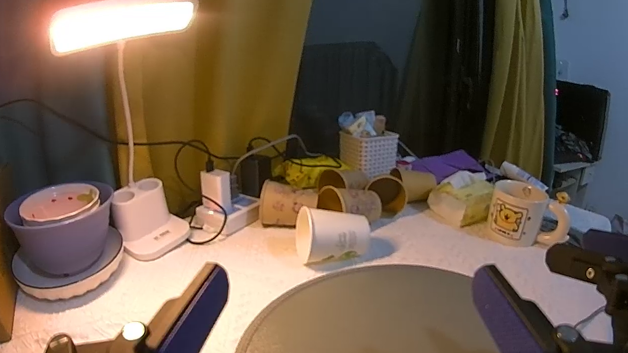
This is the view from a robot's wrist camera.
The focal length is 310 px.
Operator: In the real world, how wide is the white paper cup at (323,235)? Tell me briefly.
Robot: Best guess: 57 mm.
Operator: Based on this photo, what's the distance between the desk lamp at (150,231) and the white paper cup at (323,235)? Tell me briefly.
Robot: approx 254 mm
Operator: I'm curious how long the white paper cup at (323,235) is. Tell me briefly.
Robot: It measures roughly 98 mm.
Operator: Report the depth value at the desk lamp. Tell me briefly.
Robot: It's roughly 371 mm from the lens.
